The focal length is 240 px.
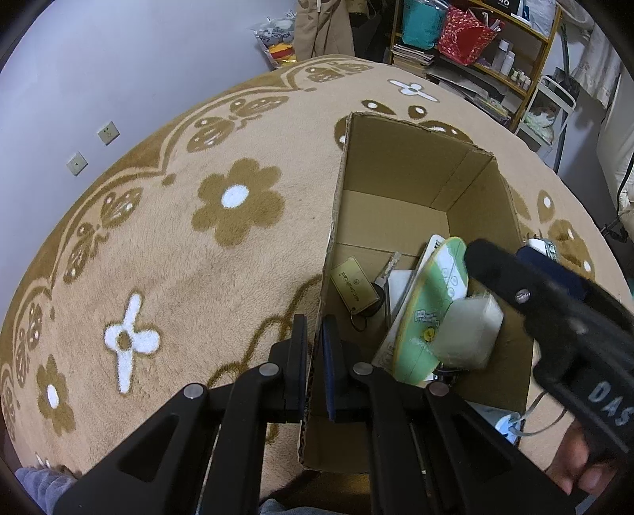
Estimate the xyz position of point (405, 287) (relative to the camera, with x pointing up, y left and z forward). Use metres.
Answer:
(-0.027, -0.086, 0.217)

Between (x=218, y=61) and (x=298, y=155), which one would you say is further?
(x=218, y=61)

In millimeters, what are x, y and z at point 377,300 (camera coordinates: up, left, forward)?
(-37, -57, 212)

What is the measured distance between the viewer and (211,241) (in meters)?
0.248

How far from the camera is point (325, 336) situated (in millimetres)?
102

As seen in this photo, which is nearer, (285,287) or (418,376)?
(418,376)

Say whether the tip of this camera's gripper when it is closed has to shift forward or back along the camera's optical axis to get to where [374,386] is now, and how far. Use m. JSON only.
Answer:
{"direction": "back", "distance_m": 0.060}

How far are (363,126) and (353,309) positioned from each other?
16.1 centimetres

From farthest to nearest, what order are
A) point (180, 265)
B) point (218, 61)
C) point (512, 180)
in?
point (218, 61) → point (512, 180) → point (180, 265)

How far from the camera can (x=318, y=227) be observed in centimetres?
25.3

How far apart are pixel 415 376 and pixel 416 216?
0.174m

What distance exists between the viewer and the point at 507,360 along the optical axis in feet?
0.408

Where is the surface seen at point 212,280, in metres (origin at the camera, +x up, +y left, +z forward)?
(-0.021, 0.102, 0.231)

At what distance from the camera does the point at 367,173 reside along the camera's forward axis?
0.780ft

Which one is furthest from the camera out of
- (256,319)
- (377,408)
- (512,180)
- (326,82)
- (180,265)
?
(326,82)

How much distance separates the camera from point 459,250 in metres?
0.199

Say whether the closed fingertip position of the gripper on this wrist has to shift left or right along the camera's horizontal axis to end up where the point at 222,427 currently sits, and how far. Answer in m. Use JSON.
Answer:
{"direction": "left", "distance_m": 0.024}

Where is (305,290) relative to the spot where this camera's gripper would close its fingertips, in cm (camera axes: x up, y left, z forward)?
(0.6, 0.7, 9.5)

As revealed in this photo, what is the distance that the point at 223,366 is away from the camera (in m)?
0.197

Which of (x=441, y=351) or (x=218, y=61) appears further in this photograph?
(x=218, y=61)

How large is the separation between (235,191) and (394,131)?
191mm

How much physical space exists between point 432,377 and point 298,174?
259 mm

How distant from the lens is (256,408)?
61mm

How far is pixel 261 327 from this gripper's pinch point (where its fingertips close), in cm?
9.8

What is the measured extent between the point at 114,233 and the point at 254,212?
21.5cm

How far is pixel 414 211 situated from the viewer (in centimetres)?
26.1

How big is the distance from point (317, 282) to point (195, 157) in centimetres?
26.5
